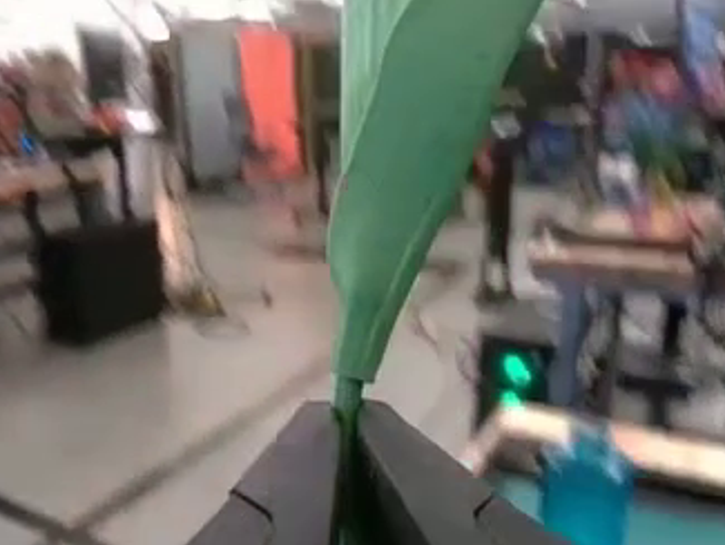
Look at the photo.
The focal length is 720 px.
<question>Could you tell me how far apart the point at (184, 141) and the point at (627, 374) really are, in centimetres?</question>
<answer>Best guess: 364.6 centimetres.</answer>
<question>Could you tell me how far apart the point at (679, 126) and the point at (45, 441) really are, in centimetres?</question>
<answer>Best guess: 226.1 centimetres.</answer>
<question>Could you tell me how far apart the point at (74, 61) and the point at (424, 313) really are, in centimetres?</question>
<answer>Best guess: 249.3 centimetres.</answer>
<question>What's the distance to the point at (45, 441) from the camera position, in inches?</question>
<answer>Depth: 99.4 inches.</answer>
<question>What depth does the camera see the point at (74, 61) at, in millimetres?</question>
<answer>I'd estimate 4132 millimetres.</answer>
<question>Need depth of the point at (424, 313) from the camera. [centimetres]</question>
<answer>The point at (424, 313) sits about 397.6 centimetres away.</answer>
